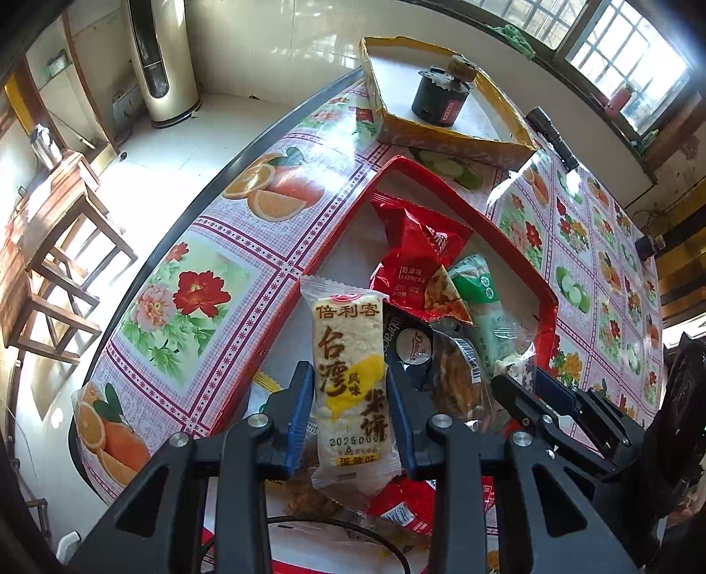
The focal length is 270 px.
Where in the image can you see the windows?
(618,58)

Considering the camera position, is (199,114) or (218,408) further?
(199,114)

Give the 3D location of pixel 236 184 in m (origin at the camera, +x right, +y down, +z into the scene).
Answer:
(-0.096, -0.096, 0.201)

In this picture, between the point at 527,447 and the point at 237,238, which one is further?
the point at 237,238

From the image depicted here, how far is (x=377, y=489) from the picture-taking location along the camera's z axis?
0.414ft

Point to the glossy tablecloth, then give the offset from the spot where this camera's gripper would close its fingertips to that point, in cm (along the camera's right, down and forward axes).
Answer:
[521, 194], offset (21.0, -16.2, 13.7)

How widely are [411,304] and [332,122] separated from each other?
0.685 feet

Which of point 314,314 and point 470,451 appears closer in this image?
point 470,451

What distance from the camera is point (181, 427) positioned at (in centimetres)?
13.7

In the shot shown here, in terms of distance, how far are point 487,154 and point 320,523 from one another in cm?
36.3

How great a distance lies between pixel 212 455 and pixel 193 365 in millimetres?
100

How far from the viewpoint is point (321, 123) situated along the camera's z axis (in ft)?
0.768

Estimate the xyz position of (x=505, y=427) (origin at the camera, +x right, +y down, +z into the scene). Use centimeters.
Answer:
(12.0, 9.9, 16.8)

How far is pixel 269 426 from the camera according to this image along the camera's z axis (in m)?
0.075

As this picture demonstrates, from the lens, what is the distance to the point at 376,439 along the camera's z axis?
10.9 cm

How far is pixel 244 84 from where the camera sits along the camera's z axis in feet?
4.061

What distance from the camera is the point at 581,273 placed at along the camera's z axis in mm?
290

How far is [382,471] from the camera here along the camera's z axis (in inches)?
4.62

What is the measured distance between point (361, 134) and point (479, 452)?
271mm
